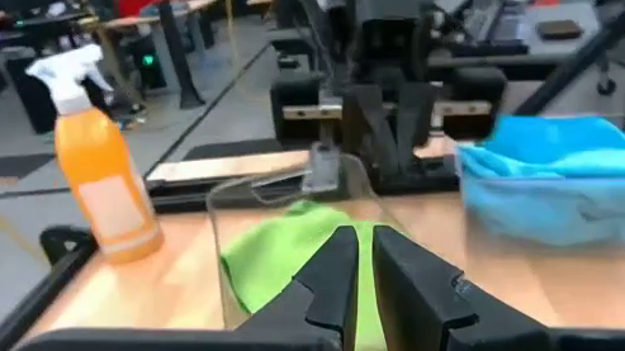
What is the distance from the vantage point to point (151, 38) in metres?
4.556

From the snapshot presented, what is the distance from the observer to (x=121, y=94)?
173.64 inches

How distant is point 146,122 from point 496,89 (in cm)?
405.8

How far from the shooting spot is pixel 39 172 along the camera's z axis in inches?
126.52

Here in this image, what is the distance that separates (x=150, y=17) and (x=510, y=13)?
3.958 m

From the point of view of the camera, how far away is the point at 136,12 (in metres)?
4.506

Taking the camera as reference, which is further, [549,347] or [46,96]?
[46,96]

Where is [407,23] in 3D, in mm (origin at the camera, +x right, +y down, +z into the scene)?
(71, -114, 305)

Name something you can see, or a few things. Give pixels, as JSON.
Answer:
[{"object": "tub", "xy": [363, 246]}]

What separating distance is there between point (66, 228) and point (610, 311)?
2.114ft

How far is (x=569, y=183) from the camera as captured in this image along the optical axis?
38.0 cm

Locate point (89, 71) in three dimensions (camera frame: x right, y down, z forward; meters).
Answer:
(-0.259, -0.121, 0.484)

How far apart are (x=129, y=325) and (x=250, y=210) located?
176 mm

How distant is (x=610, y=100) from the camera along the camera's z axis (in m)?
2.726

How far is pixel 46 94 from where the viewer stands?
3.937 meters

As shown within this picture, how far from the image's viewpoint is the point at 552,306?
373mm

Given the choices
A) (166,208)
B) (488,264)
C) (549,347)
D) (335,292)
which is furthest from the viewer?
(166,208)

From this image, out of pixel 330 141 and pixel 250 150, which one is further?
pixel 250 150
